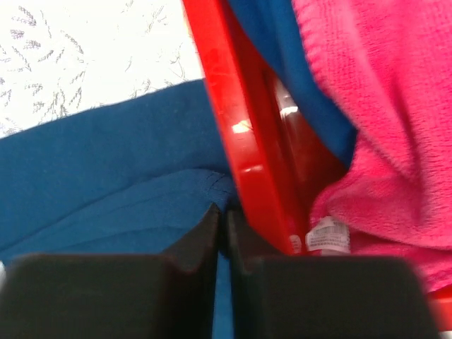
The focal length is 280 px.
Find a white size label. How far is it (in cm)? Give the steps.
Location: (330, 236)
Endpoints: (305, 236), (348, 235)
Size in pixels = sqrt((348 - 305)^2 + (236 - 235)^2) = 43 px
True size ≈ 2.1 cm
Depth = focal length * true size / size in pixels = 280 * 2.1 / 43 = 13.7 cm
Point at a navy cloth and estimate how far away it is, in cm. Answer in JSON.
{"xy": [267, 21], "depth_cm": 11.0}
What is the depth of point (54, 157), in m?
0.218
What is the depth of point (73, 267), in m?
0.033
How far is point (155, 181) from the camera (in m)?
0.194
